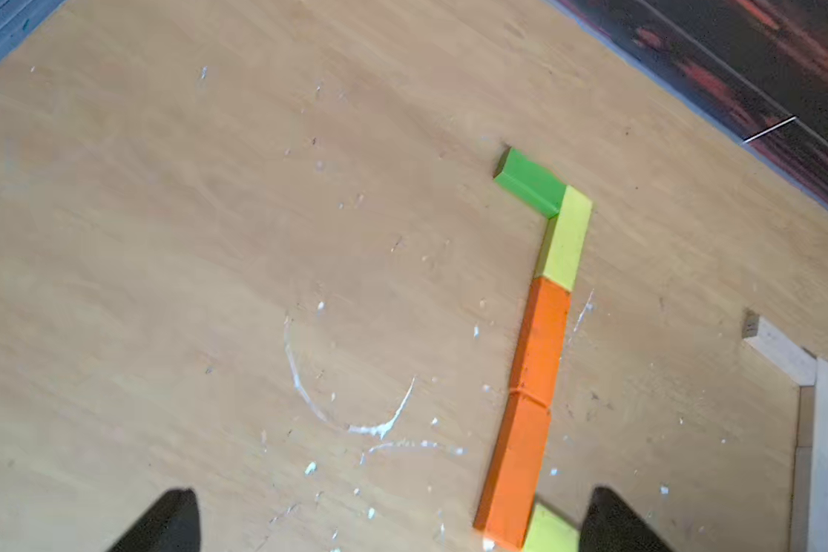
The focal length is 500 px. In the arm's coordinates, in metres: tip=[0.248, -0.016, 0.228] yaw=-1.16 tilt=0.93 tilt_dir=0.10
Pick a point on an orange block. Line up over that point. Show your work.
Orange block: at (507, 499)
Going straight down, the gripper lands at: (229, 474)
Offset right in the image ≈ 0.176 m
Offset up in the image ≈ -0.016 m
Image right, in the arm's axes = (cos(yaw), sin(yaw)) = (cos(-1.16), sin(-1.16)) = (0.399, -0.917)
Image up, in the arm's axes = (-sin(yaw), cos(yaw)) = (0.917, 0.399)
Move = offset right × image right + offset up × image up = 0.176 × (0.399, -0.917) + (-0.016) × (0.917, 0.399) = (0.056, -0.168) m
New position = tip + move = (0.248, -0.016) + (0.056, -0.168) = (0.304, -0.184) m
Length of the move = √(0.056² + (-0.168)²) = 0.177 m
Lined up before the move (within 0.02 m)? 0.177 ≥ 0.02, so no
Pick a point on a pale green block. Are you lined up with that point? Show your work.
Pale green block: at (562, 249)
Going straight down, the gripper lands at: (229, 474)
Offset right in the image ≈ 0.247 m
Offset up in the image ≈ 0.156 m
Image right, in the arm's axes = (cos(yaw), sin(yaw)) = (cos(-1.16), sin(-1.16)) = (0.399, -0.917)
Image up, in the arm's axes = (-sin(yaw), cos(yaw)) = (0.917, 0.399)
Move = offset right × image right + offset up × image up = 0.247 × (0.399, -0.917) + 0.156 × (0.917, 0.399) = (0.242, -0.164) m
New position = tip + move = (0.248, -0.016) + (0.242, -0.164) = (0.490, -0.180) m
Length of the move = √(0.242² + (-0.164)²) = 0.292 m
Lined up (within 0.02 m)? 0.292 ≥ 0.02, so no
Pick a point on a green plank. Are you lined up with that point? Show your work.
Green plank: at (532, 184)
Going straight down, the gripper lands at: (229, 474)
Offset right in the image ≈ 0.224 m
Offset up in the image ≈ 0.208 m
Image right, in the arm's axes = (cos(yaw), sin(yaw)) = (cos(-1.16), sin(-1.16)) = (0.399, -0.917)
Image up, in the arm's axes = (-sin(yaw), cos(yaw)) = (0.917, 0.399)
Move = offset right × image right + offset up × image up = 0.224 × (0.399, -0.917) + 0.208 × (0.917, 0.399) = (0.280, -0.122) m
New position = tip + move = (0.248, -0.016) + (0.280, -0.122) = (0.528, -0.138) m
Length of the move = √(0.280² + (-0.122)²) = 0.305 m
Lined up (within 0.02 m)? 0.305 ≥ 0.02, so no
